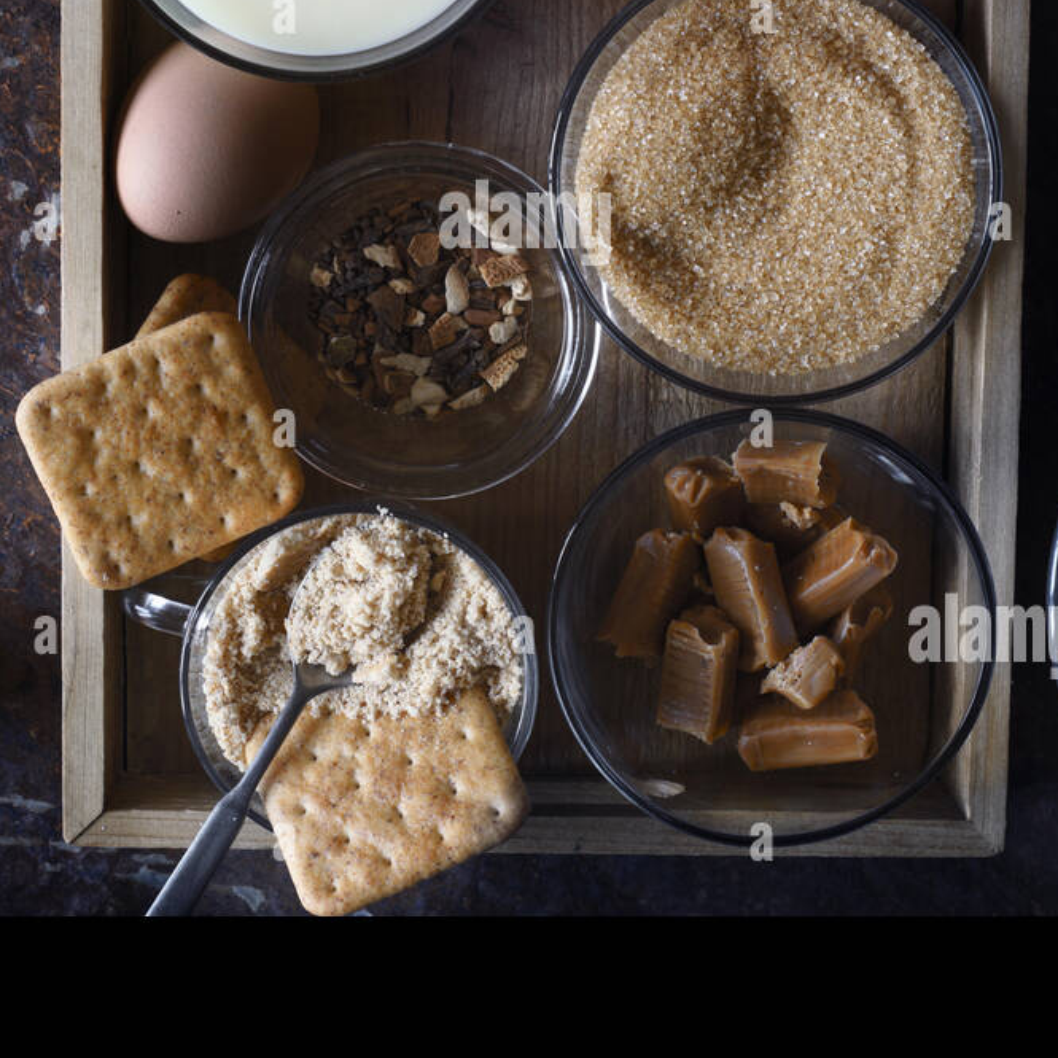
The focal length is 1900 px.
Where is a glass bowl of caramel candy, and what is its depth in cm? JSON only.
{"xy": [774, 630], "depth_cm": 51.0}
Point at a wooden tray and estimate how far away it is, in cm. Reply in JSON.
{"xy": [505, 121], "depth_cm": 54.1}
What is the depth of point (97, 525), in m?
0.514
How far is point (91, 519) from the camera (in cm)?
51.4
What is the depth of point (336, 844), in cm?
50.8
